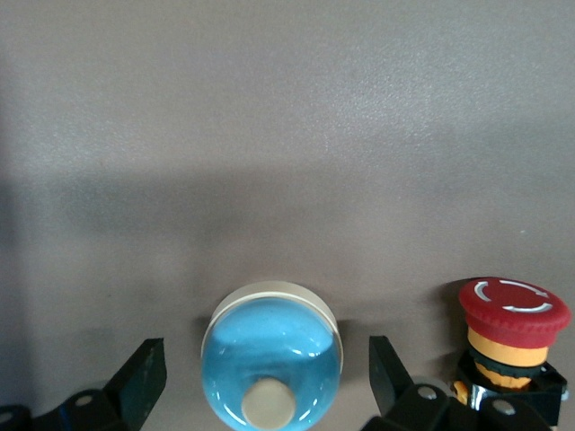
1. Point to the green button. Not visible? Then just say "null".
null
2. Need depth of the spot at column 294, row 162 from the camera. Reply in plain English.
Somewhere near 150 mm.
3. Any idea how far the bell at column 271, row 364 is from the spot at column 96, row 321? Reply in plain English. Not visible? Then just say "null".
approx 90 mm
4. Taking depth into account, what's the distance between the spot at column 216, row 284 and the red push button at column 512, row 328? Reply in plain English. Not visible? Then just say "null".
About 122 mm apart.
